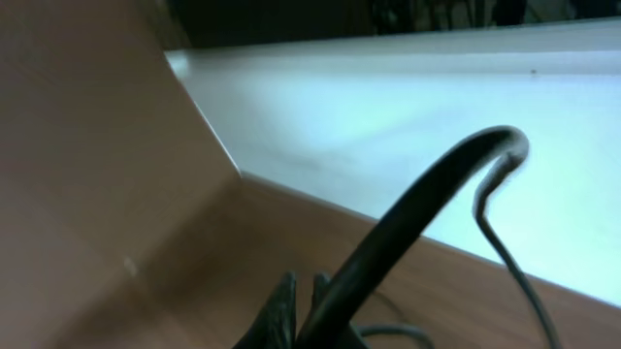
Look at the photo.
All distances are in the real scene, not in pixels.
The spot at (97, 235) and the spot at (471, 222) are 0.848 m apart.
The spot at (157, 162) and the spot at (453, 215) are 0.742 m apart.
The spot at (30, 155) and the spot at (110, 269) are 0.341 m apart.
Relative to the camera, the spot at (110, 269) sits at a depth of 0.823 m.
